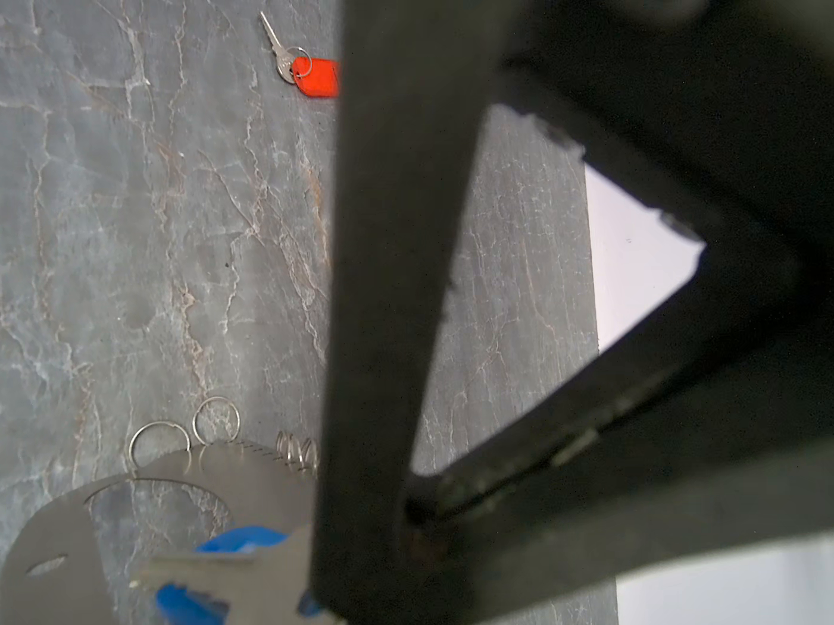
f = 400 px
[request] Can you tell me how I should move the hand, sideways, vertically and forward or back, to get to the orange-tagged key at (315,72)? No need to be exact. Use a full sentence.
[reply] In the tool frame, the orange-tagged key at (315,72) is offset from the fingertips by 0.04 metres left, 0.12 metres up and 0.25 metres forward.
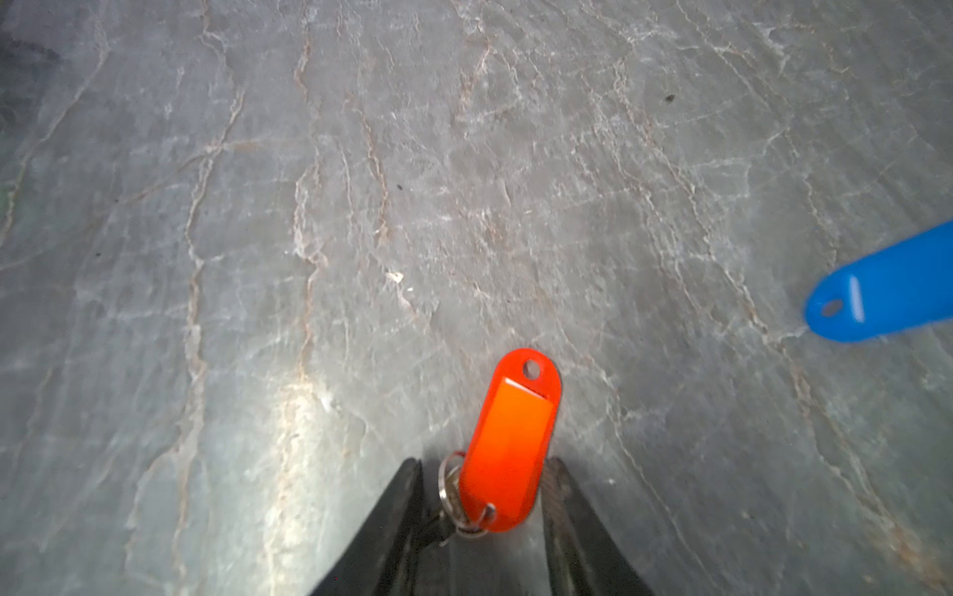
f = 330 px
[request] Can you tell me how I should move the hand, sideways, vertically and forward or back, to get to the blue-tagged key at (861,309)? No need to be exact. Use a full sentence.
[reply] In the tool frame, the blue-tagged key at (861,309) is offset from the fingertips by 0.11 metres right, 0.04 metres up and 0.02 metres forward.
